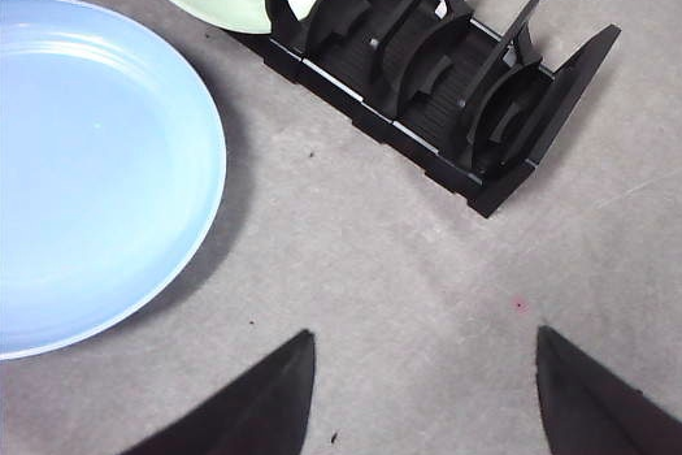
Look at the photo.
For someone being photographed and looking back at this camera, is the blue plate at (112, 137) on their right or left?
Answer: Right
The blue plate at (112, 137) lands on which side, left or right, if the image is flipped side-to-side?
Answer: Right
